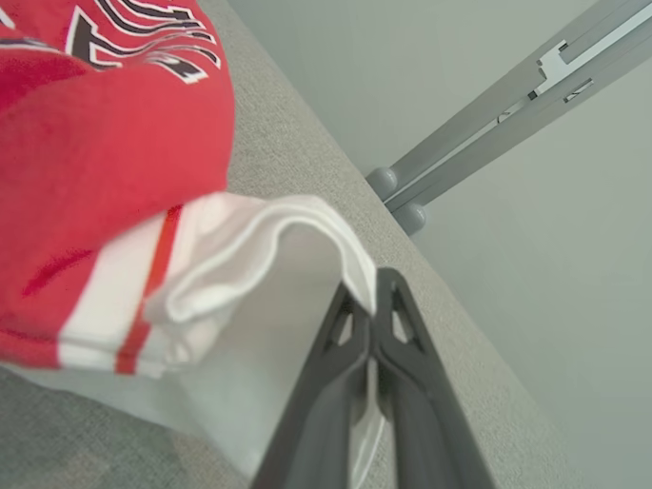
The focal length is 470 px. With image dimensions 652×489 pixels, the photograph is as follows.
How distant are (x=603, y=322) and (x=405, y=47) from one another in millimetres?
450

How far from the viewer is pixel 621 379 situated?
2.073 feet

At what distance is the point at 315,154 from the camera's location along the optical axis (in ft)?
1.112

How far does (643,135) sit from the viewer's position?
1.649 feet

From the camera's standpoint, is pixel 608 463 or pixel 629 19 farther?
pixel 608 463

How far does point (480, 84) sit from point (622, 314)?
356mm

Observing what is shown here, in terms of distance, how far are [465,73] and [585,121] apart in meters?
0.151

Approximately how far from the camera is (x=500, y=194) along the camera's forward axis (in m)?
0.605

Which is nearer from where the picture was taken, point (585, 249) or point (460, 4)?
point (460, 4)

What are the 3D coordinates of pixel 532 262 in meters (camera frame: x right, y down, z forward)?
(0.283, 0.024, 0.622)

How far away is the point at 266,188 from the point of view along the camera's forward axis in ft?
0.893

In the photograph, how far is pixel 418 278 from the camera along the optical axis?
0.351m

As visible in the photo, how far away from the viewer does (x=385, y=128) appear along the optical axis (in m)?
0.637

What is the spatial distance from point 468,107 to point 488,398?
14.96 inches

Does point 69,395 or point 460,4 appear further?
point 460,4

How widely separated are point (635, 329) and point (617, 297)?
0.176 feet

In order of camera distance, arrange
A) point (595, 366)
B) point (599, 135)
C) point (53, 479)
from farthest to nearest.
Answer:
point (595, 366)
point (599, 135)
point (53, 479)

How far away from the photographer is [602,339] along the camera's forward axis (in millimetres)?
620

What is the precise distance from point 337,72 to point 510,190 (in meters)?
0.279

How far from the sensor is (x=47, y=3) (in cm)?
17.5

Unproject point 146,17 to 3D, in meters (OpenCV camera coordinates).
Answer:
(-0.079, -0.100, 0.209)

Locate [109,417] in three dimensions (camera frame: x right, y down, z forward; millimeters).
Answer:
(-75, 60, 167)

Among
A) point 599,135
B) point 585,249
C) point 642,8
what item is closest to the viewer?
point 642,8
